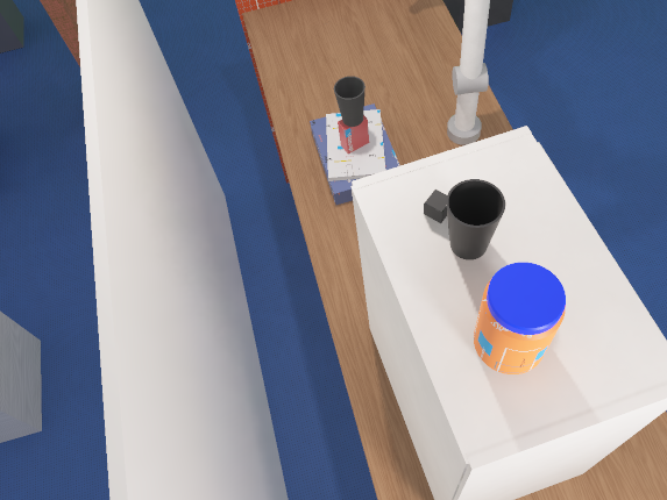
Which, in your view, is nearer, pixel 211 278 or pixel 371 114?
pixel 371 114

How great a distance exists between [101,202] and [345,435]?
1387 millimetres

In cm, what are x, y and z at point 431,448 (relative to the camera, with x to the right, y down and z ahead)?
(14.7, 29.9, 94.1)

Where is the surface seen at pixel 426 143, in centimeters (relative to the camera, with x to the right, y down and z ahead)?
(23.2, -26.6, 155.3)

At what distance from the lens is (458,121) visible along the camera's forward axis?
4.921ft

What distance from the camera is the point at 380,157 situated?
1467 mm

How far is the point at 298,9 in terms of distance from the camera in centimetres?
184.8

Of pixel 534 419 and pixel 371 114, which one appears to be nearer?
pixel 534 419

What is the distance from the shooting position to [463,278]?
2.585 feet

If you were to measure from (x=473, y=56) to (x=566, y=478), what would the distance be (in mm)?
852

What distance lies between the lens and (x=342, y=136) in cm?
144.4

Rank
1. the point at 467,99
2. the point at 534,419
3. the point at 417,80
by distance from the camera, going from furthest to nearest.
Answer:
the point at 417,80 → the point at 467,99 → the point at 534,419

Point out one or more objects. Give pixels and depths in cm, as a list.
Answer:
- box (353,135): 143.6 cm
- book (357,158): 147.2 cm
- block (435,206): 81.2 cm
- cup (473,211): 78.9 cm

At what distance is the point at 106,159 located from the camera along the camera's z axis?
100.1cm

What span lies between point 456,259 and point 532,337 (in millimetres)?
199

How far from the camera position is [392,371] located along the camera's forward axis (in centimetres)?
113.7

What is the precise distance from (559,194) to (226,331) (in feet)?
3.566

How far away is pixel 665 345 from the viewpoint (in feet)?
2.359
